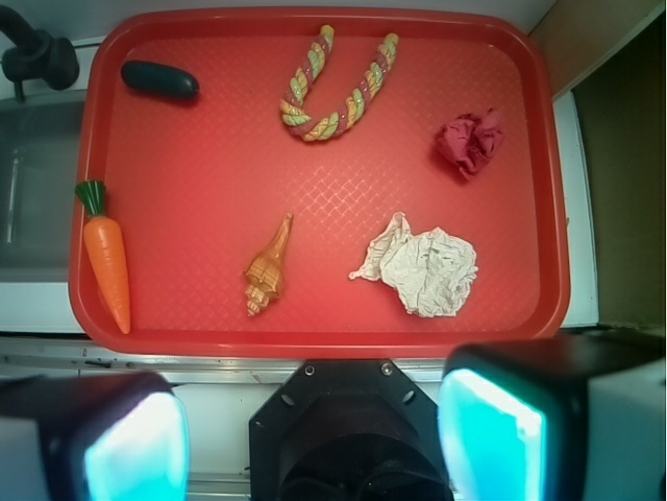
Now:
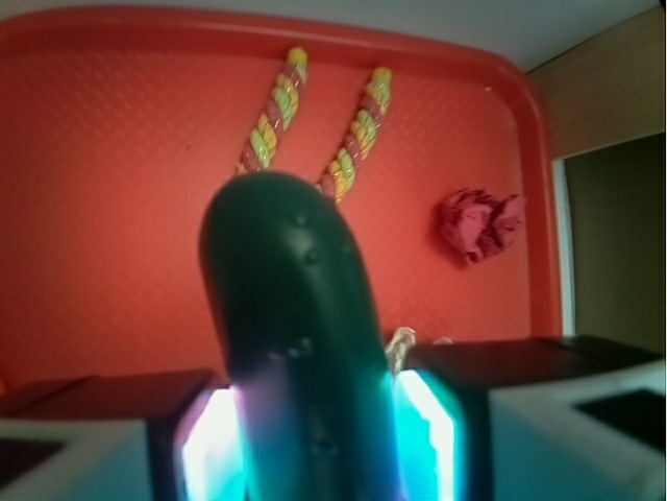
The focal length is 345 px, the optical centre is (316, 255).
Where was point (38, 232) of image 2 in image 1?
[156, 142]
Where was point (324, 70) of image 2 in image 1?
[347, 40]
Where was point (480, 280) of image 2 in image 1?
[483, 197]
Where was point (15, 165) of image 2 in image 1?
[148, 103]
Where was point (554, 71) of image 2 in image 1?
[547, 24]
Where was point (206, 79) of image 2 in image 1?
[265, 50]
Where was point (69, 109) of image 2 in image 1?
[182, 71]
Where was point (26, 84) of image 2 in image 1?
[158, 57]
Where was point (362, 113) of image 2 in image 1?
[372, 64]
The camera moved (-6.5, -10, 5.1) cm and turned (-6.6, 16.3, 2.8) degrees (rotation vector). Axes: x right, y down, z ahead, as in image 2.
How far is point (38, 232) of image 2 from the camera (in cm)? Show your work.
In image 1: (156, 142)
Lens distortion: too large to triangulate
Depth ~ 16.3 cm
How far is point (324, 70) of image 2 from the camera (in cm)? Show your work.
In image 1: (347, 40)
Lens distortion: too large to triangulate
Depth ~ 20.0 cm
